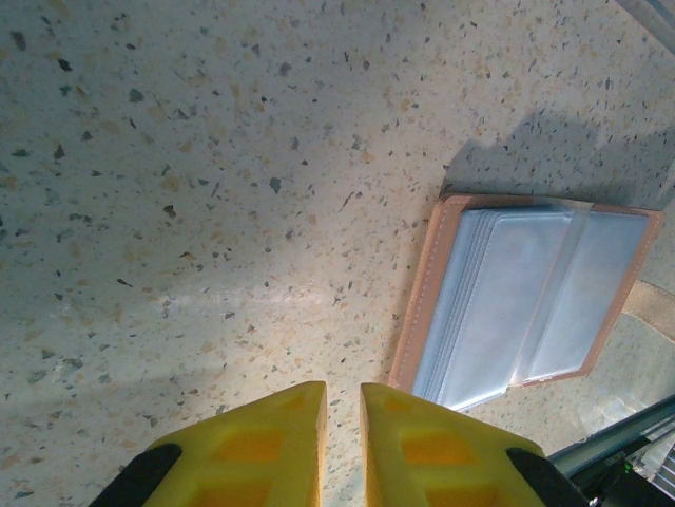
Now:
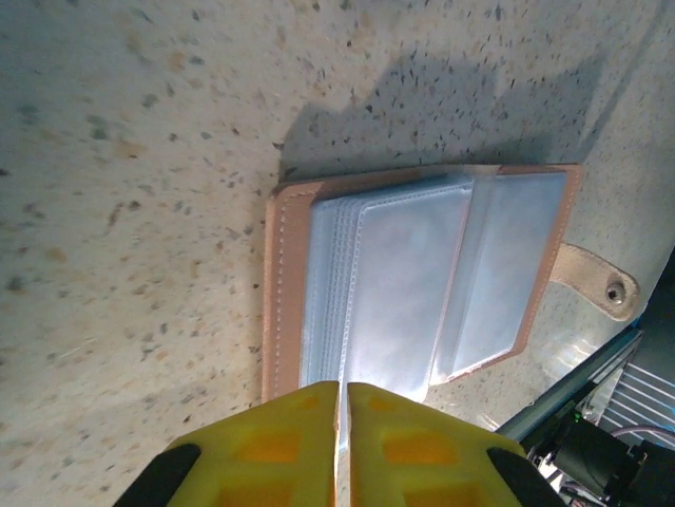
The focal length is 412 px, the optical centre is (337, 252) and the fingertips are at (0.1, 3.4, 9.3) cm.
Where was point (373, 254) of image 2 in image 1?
[497, 255]
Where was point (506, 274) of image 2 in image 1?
[586, 297]
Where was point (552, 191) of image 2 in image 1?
[633, 231]
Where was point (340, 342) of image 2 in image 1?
[460, 321]
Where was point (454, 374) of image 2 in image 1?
[529, 378]
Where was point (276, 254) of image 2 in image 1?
[433, 244]
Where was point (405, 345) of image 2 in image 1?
[501, 339]
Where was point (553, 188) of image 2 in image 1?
[635, 229]
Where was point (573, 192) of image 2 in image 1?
[651, 235]
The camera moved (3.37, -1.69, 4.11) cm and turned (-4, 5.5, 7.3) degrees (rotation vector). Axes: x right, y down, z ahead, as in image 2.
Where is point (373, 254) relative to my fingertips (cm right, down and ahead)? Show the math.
In image 1: (497, 255)
Lens distortion: small
Corrected for the turn = (497, 255) rotated by (4, -5.5, -7.3) degrees = (451, 209)
Disparity in x = 451 - 373 = 78 px
Pixels from centre = 451 - 337 = 114 px
Depth = (focal length * move right - pixels from centre * move ahead) / disparity = (412 * 3.37 - 114 * 4.11) / 78 = (1388.44 - 468.54) / 78 = 919.9 / 78 = 11.8 cm
Right of the camera = (x - centre x) * depth / focal length = (373 - 337) * 11.8 / 412 = 1.0 cm
Down from the camera = (y - centre y) * depth / focal length = (254 - 252) * 11.8 / 412 = 0.1 cm
Offset = (right, down, depth) - fingertips = (1.0, 0.1, 11.8) - (0.1, 3.4, 9.3) = (0.9, -3.3, 2.5) cm
Between the fingers? no
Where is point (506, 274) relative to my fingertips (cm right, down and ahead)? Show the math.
In image 1: (586, 297)
Lens distortion: small
Corrected for the turn = (586, 297) rotated by (4, -5.5, -7.3) degrees = (536, 239)
Disparity in y = 239 - 274 = -35 px
Pixels from centre = 239 - 252 = -13 px
Depth = (focal length * move down - pixels from centre * move ahead) / disparity = (412 * (-1.69) - (-13) * 4.11) / (-35) = (-696.28 - (-53.43)) / (-35) = -642.85 / (-35) = 18.4 cm
Right of the camera = (x - centre x) * depth / focal length = (506 - 337) * 18.4 / 412 = 7.5 cm
Down from the camera = (y - centre y) * depth / focal length = (274 - 252) * 18.4 / 412 = 1.0 cm
Offset = (right, down, depth) - fingertips = (7.5, 1.0, 18.4) - (0.1, 3.4, 9.3) = (7.4, -2.4, 9.1) cm
Between the fingers? no
